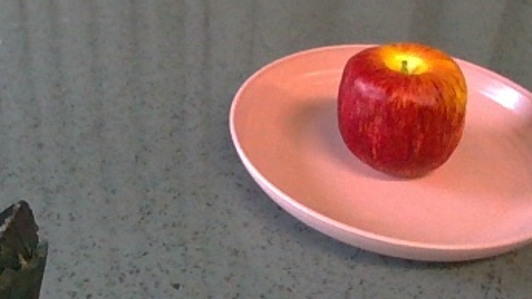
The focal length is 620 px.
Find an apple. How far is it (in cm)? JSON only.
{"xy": [401, 109], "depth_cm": 31.0}
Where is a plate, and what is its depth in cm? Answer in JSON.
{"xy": [308, 149], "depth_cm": 36.8}
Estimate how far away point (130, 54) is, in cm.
48.7
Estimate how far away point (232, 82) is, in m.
0.449
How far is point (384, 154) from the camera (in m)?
0.324
